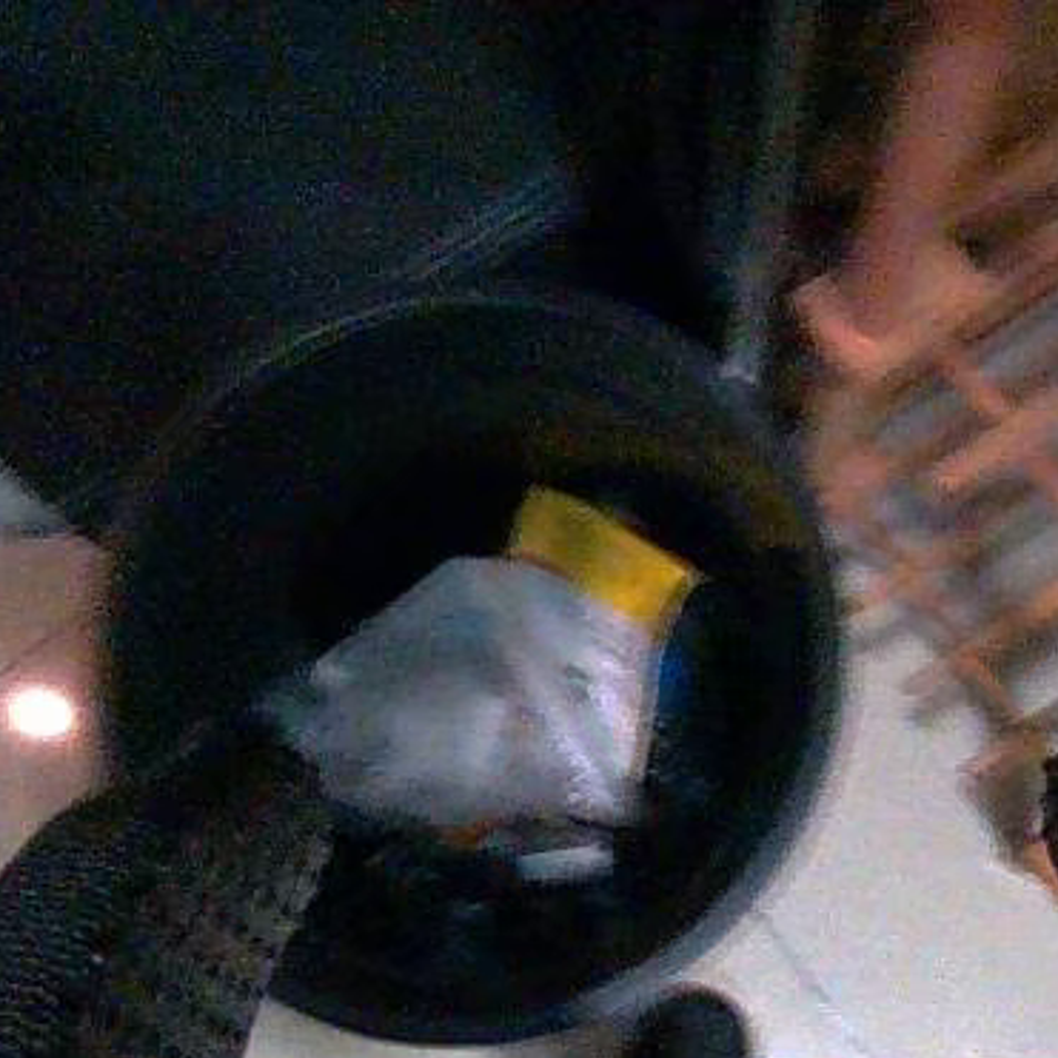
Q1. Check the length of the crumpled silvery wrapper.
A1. roughly 0.169 m

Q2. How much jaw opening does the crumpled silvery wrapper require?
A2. roughly 0.116 m

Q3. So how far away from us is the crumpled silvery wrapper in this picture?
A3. roughly 0.505 m

